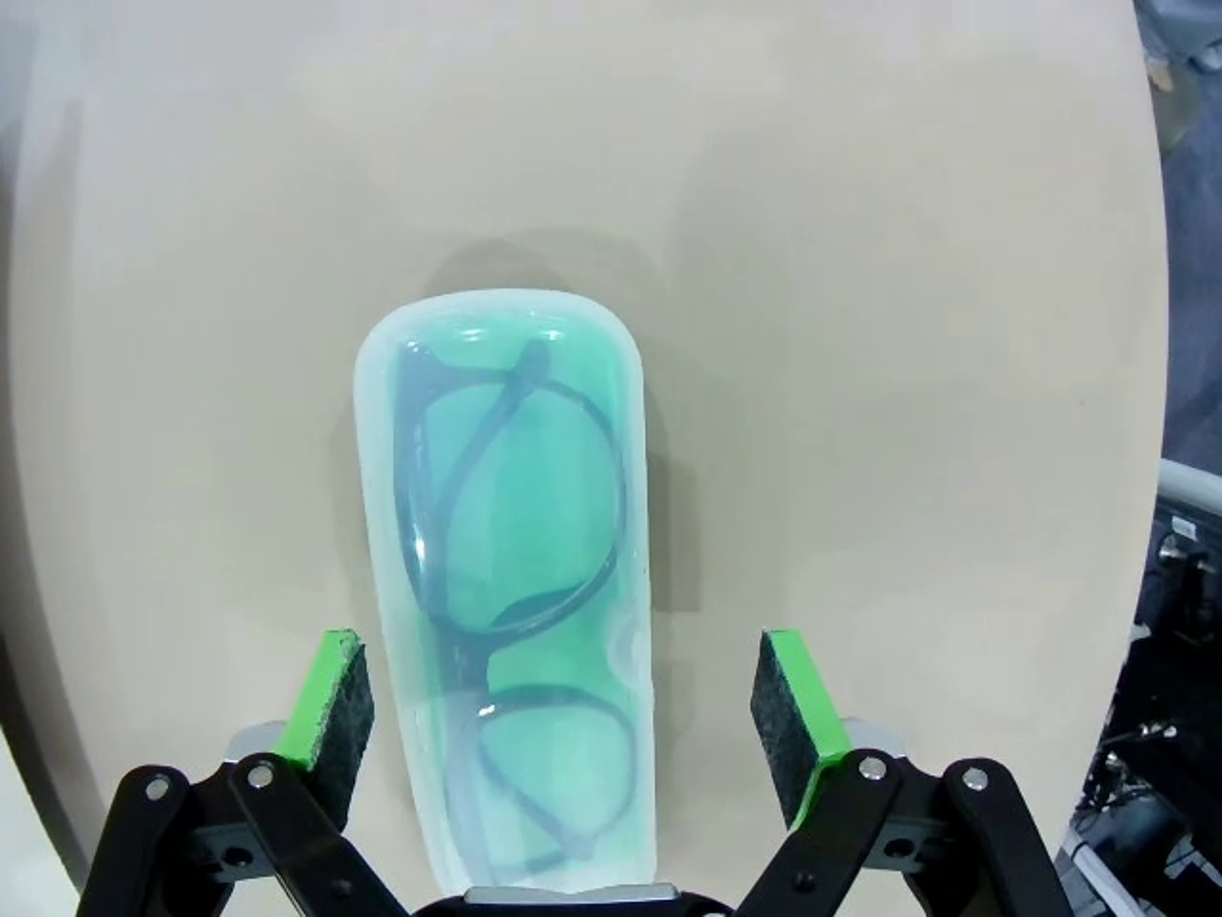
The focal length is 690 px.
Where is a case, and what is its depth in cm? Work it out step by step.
Position in the image: (510, 593)
Edge pixels: (378, 595), (649, 586)
Size in pixels = sqrt((649 - 378)**2 + (595 - 586)**2) = 271 px
Actual size ~ 6.2 cm
Distance from the camera = focal length * actual size / size in pixels = 690 * 6.2 / 271 = 15.8 cm
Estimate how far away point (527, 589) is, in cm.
14.5
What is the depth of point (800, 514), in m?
0.170
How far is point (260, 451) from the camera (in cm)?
16.0
